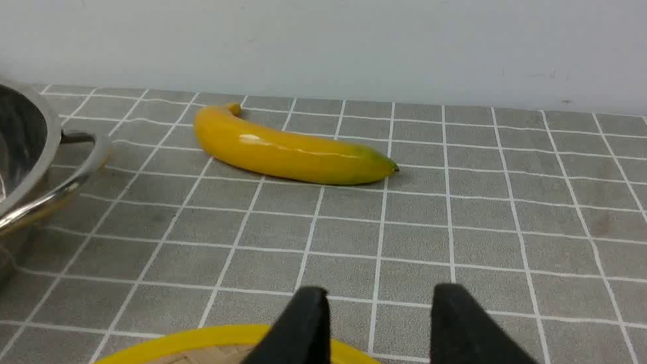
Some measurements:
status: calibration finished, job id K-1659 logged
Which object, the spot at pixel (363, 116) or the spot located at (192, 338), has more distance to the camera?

The spot at pixel (363, 116).

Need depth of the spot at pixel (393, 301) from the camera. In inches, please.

14 inches.

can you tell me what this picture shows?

a yellow banana lies on a grey gridded surface, with a shiny metal container at the left and a yellow-rimmed round object partly behind the dark gripper fingers.

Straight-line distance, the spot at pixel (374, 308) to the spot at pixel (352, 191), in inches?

5 inches.

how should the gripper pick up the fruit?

close gently across its middle so it doesn't get squashed.

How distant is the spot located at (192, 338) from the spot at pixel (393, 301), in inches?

4 inches.

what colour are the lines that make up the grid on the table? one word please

white

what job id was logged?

the job id logged was K-1659.

